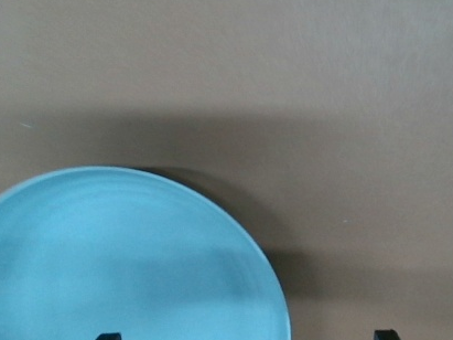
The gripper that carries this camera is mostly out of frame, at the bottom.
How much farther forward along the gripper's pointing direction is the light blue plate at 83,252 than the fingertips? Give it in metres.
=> 0.09
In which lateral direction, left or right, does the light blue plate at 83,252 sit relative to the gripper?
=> left
